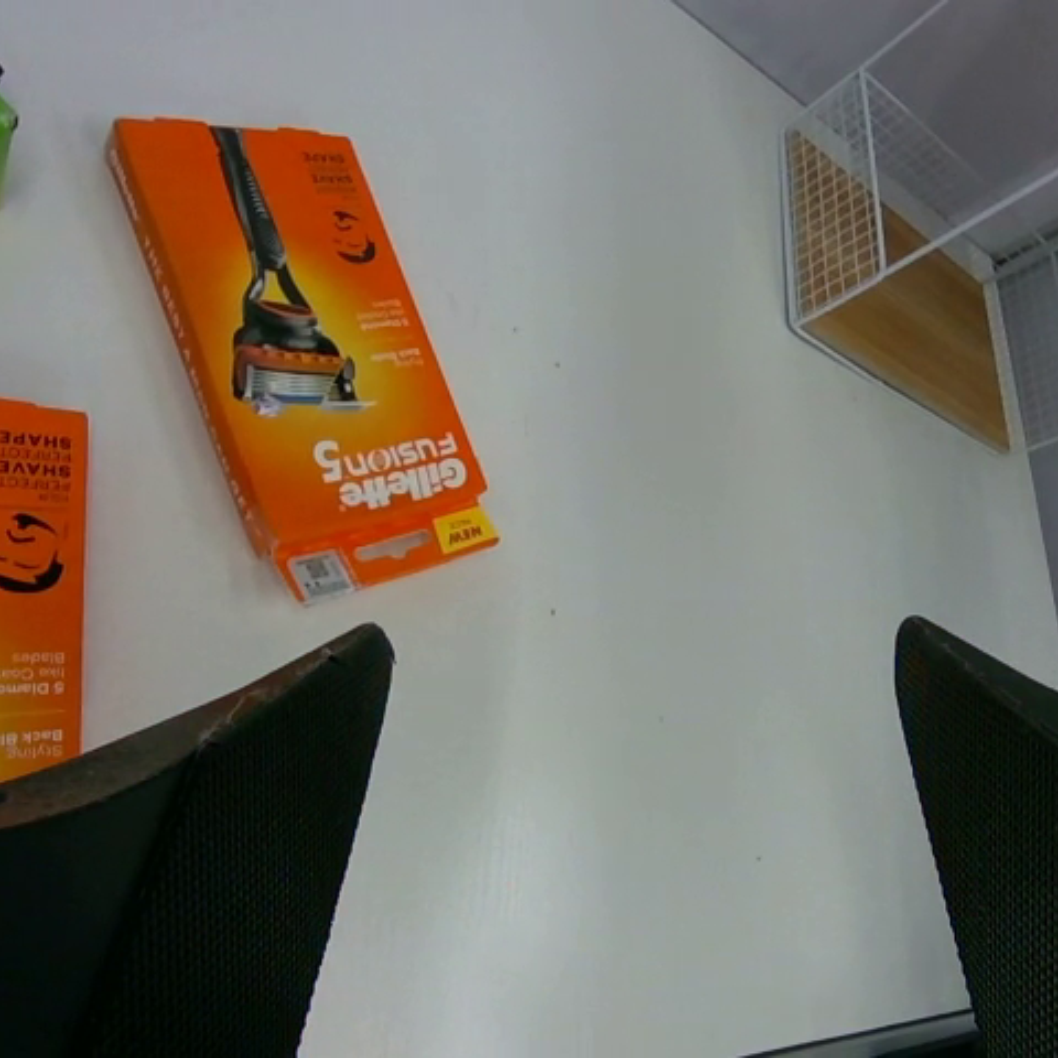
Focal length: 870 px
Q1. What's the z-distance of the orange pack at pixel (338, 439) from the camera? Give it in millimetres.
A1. Around 346 mm.

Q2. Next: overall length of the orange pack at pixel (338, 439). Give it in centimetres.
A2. About 19.5 cm, I think.

